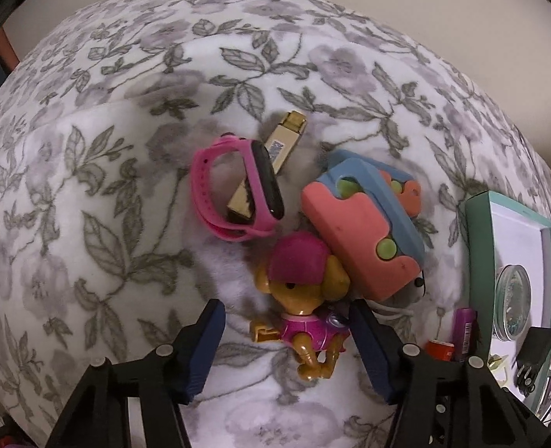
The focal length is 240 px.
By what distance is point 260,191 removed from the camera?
0.364 feet

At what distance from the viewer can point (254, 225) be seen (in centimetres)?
11.6

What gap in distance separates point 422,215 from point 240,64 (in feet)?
0.656

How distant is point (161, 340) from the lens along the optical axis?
121 mm

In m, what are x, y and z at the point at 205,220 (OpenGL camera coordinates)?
(-0.039, 0.002, -0.130)

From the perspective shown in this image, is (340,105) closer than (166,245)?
No

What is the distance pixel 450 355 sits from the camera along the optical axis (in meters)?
0.117

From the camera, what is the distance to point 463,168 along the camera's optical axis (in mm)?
179

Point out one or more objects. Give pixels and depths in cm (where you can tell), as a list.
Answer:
- pink cap (298, 260): 10.7 cm
- pink smartwatch (236, 189)
- coral-and-blue case (364, 224): 10.9 cm
- gold stick (282, 142): 14.0 cm

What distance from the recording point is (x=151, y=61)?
174 mm

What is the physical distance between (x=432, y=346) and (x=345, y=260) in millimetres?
109

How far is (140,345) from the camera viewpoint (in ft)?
0.389

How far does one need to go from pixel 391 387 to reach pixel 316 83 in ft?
0.700

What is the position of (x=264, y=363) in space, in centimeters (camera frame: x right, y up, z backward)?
(-0.8, -8.3, -12.5)

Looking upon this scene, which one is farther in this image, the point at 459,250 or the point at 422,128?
the point at 422,128

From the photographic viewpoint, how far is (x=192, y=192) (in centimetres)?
13.4

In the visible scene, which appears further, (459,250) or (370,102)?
(370,102)

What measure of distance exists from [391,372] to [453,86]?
349mm
